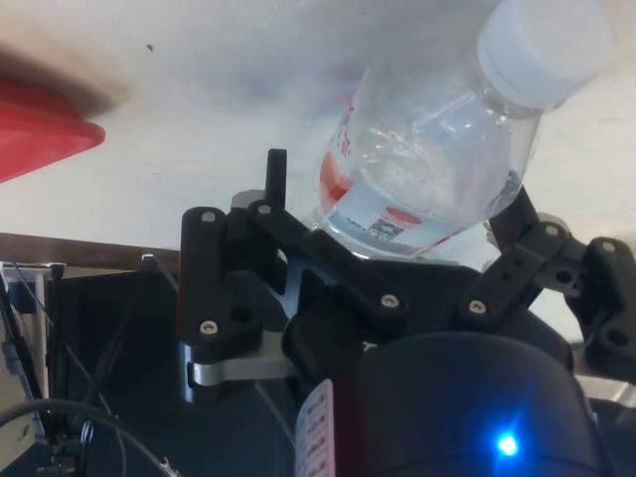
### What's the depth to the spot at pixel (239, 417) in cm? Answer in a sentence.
Along the camera's viewing axis, the spot at pixel (239, 417) is 147.7 cm out.

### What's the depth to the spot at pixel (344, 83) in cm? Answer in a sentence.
Along the camera's viewing axis, the spot at pixel (344, 83) is 24.1 cm out.

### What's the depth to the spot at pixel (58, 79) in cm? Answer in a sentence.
Along the camera's viewing axis, the spot at pixel (58, 79) is 23.3 cm out.

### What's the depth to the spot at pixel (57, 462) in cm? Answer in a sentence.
Along the camera's viewing axis, the spot at pixel (57, 462) is 102.6 cm out.

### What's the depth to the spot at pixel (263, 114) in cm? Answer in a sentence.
Along the camera's viewing axis, the spot at pixel (263, 114) is 27.4 cm out.

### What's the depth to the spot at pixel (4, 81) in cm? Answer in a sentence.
Along the camera's viewing axis, the spot at pixel (4, 81) is 21.6 cm out.

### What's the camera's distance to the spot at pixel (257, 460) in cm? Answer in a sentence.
The distance from the camera to the spot at pixel (257, 460) is 144.7 cm.

